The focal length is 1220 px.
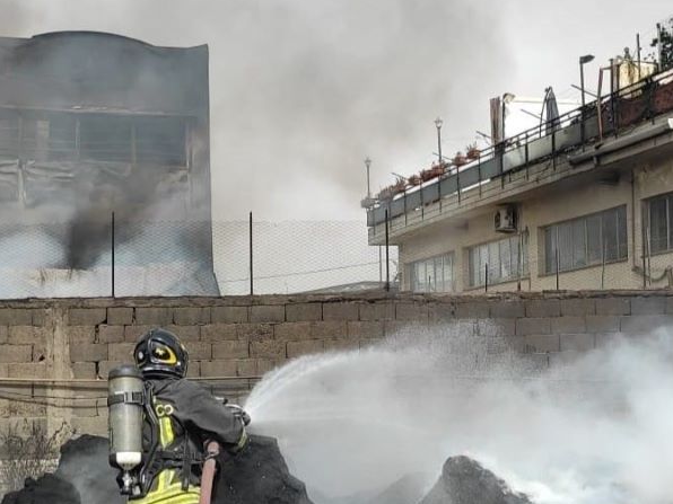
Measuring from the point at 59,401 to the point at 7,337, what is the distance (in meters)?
0.80

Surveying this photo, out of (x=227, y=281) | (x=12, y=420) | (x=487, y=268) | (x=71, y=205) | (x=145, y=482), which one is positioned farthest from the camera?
(x=487, y=268)

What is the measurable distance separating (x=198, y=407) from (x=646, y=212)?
53.4 ft

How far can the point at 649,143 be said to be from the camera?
20.4 metres

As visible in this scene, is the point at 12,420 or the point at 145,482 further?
the point at 12,420

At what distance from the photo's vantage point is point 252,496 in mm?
9272

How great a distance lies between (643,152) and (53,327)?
11.9 m

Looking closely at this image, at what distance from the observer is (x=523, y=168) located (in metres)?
25.0

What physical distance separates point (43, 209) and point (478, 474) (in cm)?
1070

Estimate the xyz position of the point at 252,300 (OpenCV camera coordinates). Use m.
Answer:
(-0.85, 0.50, 12.64)

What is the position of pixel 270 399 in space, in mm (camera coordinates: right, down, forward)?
(-663, 1508, 12605)

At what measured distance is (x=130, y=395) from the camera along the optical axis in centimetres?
656

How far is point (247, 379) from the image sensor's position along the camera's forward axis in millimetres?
12611

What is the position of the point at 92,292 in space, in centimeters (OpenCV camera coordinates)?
(-307, 51, 1586)

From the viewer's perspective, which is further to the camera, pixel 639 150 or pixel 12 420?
pixel 639 150

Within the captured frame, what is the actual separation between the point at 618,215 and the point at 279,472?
47.6 feet

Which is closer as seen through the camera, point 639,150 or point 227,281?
point 227,281

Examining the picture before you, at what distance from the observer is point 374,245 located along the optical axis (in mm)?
15672

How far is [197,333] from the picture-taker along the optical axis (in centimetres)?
1253

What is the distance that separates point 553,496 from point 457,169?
18530 millimetres

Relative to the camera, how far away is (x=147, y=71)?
1941 centimetres

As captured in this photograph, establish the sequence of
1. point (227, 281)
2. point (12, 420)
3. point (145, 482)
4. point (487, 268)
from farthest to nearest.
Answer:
point (487, 268), point (227, 281), point (12, 420), point (145, 482)

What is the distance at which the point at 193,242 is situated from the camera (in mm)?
15238
